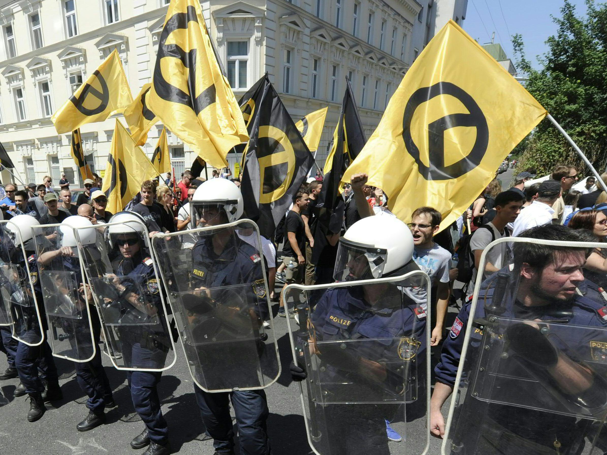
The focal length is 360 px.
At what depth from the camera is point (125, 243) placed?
2383mm

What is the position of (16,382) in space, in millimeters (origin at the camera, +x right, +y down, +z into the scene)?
(-2881, 1557, 3662)

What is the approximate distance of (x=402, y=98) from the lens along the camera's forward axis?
3.00 m

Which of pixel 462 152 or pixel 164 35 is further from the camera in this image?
pixel 164 35

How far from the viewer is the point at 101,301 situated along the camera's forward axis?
2.48m

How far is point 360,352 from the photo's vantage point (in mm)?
1553

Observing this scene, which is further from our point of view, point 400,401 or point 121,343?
point 121,343

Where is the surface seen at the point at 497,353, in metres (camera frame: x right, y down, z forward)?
(0.70, 0.45, 1.31)

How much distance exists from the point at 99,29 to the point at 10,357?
17.4 meters

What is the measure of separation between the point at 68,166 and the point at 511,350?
22872 mm

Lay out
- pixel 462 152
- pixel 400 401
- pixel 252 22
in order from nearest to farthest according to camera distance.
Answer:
pixel 400 401 → pixel 462 152 → pixel 252 22

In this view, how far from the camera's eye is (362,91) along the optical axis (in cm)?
2295

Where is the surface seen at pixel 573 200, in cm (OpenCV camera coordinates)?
(444, -44, 602)

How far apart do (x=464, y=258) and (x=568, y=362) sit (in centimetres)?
271

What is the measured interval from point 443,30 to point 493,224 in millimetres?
1715

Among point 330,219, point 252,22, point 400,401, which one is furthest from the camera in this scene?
point 252,22

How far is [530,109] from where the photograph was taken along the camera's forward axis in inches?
100

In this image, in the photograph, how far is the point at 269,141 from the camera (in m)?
3.80

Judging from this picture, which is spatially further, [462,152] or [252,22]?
[252,22]

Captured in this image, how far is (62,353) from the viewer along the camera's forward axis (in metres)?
2.81

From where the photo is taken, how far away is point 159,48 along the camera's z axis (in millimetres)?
4039

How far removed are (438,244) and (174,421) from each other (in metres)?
3.00

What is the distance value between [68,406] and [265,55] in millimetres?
13984
